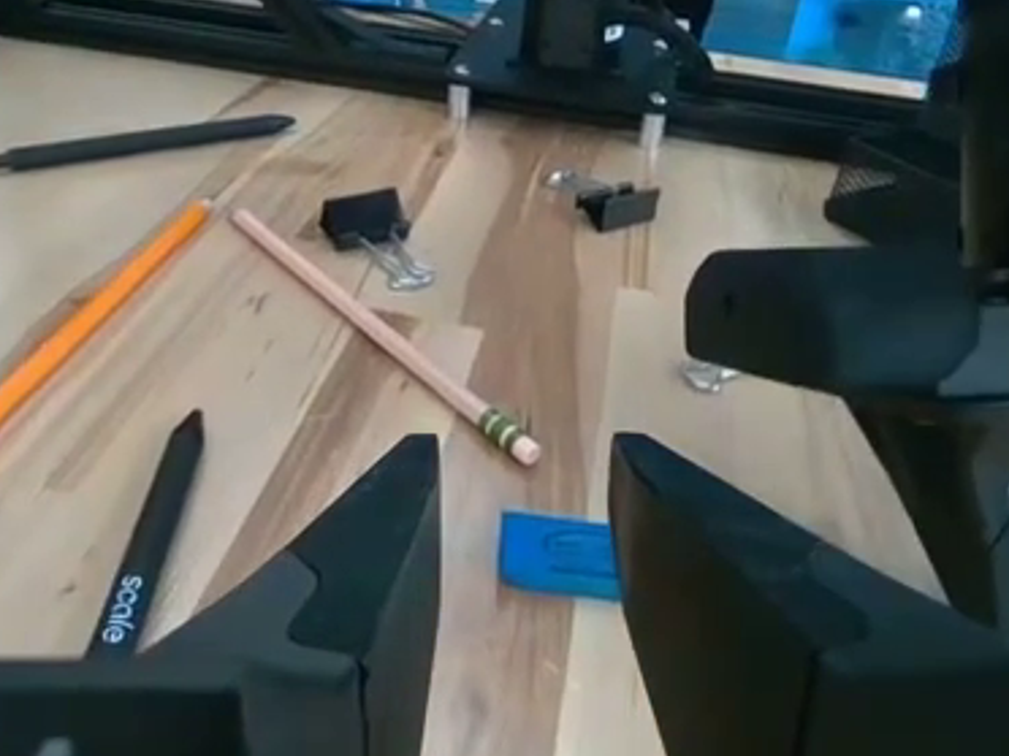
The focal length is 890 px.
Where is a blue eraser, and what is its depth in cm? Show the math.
Pixel: (554, 548)
Edge pixels: (556, 594), (565, 519)
Size in pixels = sqrt((565 - 556)**2 + (594 - 519)**2) = 76 px
Actual size ~ 2.0 cm
Depth = focal length * actual size / size in pixels = 890 * 2.0 / 76 = 23.4 cm
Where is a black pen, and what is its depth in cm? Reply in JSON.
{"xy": [120, 624], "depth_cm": 19.3}
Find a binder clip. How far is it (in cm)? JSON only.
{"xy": [367, 223], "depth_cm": 35.5}
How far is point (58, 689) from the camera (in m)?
0.04
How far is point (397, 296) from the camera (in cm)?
32.7
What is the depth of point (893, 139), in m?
0.40
